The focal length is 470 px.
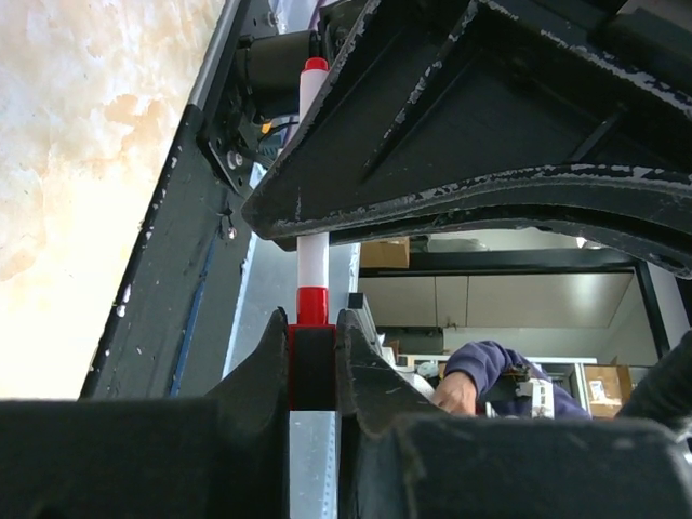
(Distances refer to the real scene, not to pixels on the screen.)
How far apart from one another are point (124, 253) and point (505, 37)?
7.91 inches

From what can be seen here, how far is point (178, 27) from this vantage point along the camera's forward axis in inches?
11.40

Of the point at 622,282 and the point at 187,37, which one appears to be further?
the point at 622,282

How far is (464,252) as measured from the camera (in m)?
4.40

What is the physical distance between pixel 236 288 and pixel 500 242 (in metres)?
4.29

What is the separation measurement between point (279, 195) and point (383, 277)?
4.38 metres

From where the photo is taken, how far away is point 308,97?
0.14m

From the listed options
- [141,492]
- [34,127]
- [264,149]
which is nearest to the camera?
[141,492]

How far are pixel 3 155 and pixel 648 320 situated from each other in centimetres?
483.6

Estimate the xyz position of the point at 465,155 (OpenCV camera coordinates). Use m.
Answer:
(0.029, -0.025, 0.116)

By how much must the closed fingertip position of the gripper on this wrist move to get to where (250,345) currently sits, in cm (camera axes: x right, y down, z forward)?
(-7.0, 5.1, 23.1)

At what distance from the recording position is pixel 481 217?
0.427 ft

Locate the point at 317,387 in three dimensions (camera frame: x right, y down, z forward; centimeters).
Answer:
(-0.7, 3.3, 11.8)

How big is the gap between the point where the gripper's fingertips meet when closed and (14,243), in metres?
0.12

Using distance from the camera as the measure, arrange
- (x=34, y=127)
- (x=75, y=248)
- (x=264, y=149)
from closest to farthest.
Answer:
1. (x=34, y=127)
2. (x=75, y=248)
3. (x=264, y=149)

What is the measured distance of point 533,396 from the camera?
91.0 centimetres

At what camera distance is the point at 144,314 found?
24.6cm

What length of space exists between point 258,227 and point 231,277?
0.22m

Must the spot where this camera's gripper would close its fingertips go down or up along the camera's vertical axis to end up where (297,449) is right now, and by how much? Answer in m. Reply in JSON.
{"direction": "down", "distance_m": 0.184}

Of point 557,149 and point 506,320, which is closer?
point 557,149

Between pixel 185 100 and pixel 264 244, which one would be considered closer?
pixel 185 100

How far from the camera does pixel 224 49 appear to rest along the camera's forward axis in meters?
0.34

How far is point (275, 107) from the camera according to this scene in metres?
0.36

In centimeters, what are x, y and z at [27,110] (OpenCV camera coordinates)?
(-12.6, -5.9, 17.6)

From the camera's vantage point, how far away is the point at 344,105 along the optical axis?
0.13 metres

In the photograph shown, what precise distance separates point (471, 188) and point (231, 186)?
10.31 inches

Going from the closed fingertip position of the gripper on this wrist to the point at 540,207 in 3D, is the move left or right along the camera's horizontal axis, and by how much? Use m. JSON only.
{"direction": "right", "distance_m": 0.059}
